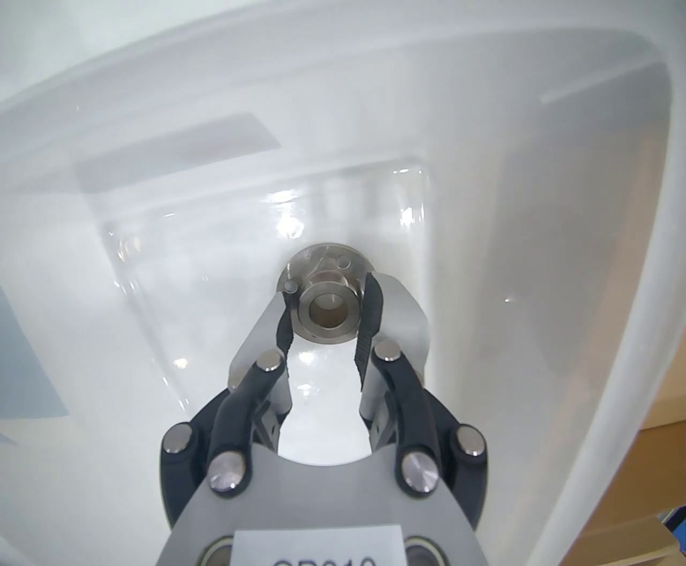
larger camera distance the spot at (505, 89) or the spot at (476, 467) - the spot at (505, 89)
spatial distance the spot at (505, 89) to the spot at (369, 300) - 119 mm
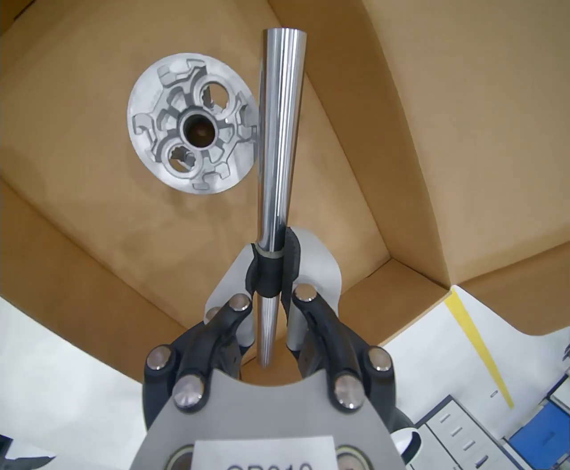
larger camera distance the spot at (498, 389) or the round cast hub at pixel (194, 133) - the spot at (498, 389)
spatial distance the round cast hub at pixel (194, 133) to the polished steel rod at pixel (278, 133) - 41 mm
